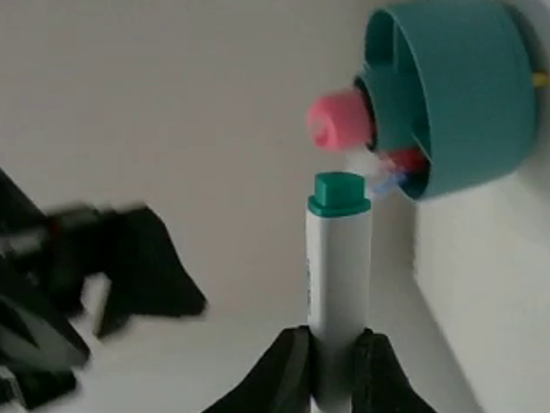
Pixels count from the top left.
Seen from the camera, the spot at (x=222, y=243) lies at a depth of 94.3 cm.
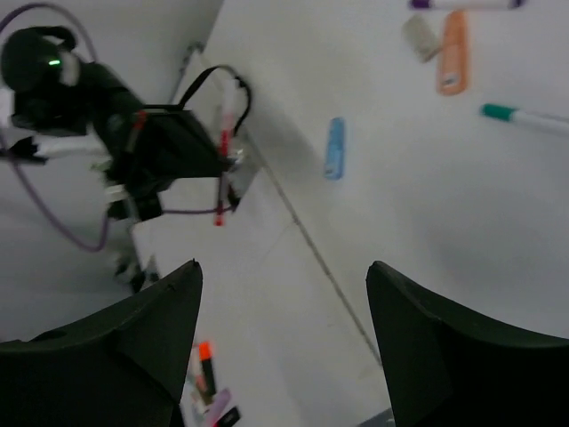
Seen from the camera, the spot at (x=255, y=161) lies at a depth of 62.4 cm.
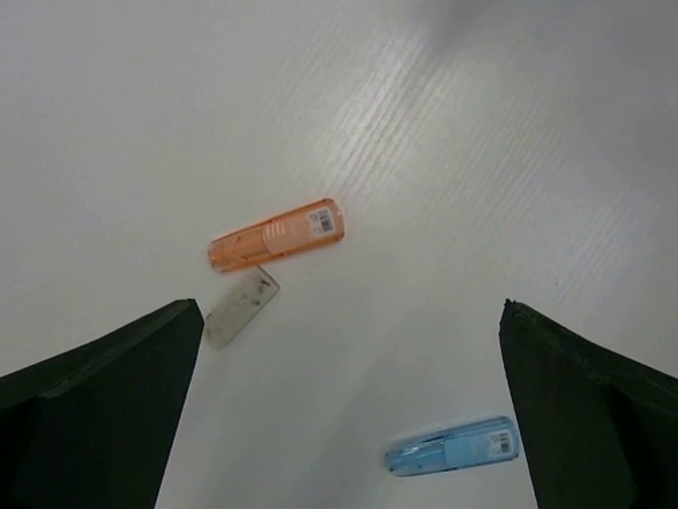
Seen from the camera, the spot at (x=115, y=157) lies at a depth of 32.9 cm.
